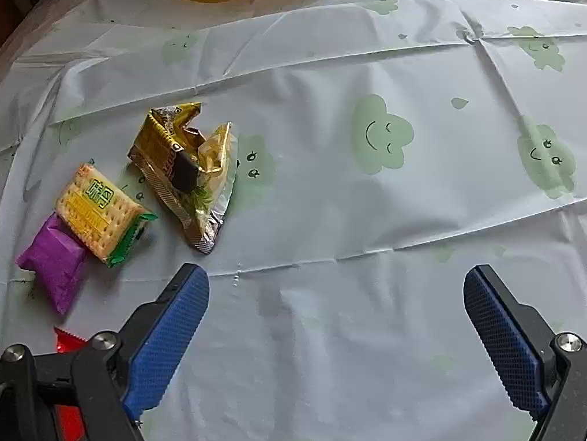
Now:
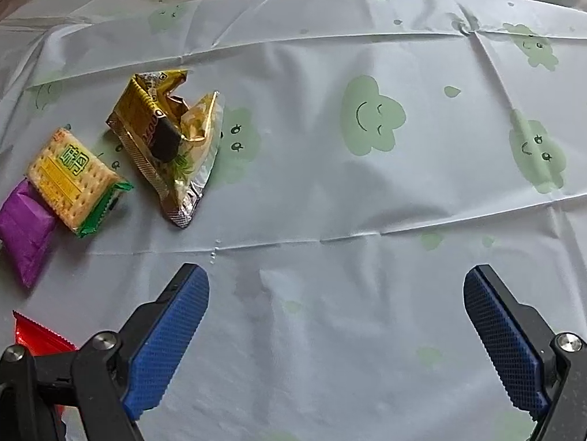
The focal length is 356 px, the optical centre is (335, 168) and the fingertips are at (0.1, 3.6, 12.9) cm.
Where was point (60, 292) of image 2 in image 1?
[93, 318]
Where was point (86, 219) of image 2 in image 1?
[114, 249]
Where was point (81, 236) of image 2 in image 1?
[110, 266]
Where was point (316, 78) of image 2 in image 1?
[325, 100]
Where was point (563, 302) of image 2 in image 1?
[576, 306]
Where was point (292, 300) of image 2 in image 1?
[311, 316]
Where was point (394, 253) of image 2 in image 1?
[406, 267]
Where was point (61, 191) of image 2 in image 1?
[90, 224]
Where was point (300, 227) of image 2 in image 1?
[316, 247]
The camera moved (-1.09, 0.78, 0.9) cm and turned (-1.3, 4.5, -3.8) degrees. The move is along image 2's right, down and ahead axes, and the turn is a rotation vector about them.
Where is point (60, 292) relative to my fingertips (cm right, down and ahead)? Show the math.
Same point in image 1: (93, 318)
Lens distortion: too large to triangulate
Estimated depth ≈ 17.2 cm
Right of the camera ≈ -18.2 cm
Down from the camera ≈ 8.3 cm
From the fingertips = (right, down, depth) − fingertips = (-18.2, 8.3, 17.2) − (0.1, 3.6, 12.9) = (-18.3, 4.7, 4.3) cm
Between the fingers? no
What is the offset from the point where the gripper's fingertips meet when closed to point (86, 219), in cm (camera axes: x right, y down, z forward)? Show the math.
Same point in image 1: (114, 249)
Lens distortion: too large to triangulate
Estimated depth ≈ 18.5 cm
Right of the camera ≈ -16.0 cm
Down from the camera ≈ 3.3 cm
From the fingertips = (right, down, depth) − fingertips = (-16.0, 3.3, 18.5) − (0.1, 3.6, 12.9) = (-16.1, -0.3, 5.6) cm
Between the fingers? no
